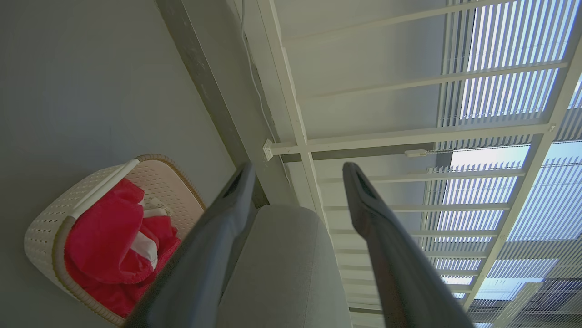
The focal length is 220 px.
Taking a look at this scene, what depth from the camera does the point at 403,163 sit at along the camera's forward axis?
3.437ft

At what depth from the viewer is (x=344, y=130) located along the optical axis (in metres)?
1.083

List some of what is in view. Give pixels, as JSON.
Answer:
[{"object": "basket", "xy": [43, 232]}]

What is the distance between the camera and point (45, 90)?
338mm

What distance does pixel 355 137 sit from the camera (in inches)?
33.10

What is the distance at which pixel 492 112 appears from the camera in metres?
0.775

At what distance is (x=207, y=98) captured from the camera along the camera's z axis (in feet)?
2.245

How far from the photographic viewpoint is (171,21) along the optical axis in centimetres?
56.6

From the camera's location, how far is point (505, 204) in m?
0.927

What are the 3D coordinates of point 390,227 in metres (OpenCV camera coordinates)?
(0.031, 0.022, 0.068)

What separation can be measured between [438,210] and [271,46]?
1.000 m

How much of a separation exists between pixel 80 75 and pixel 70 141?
4.88 inches

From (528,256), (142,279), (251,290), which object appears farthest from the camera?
(528,256)

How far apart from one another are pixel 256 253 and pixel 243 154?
0.339 metres

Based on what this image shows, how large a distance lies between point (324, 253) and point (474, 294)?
4.226 ft

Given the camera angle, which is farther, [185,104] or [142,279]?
[185,104]

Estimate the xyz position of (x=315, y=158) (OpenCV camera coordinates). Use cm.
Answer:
(13.3, 1.3, 115.3)

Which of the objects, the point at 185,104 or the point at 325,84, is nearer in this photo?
the point at 185,104
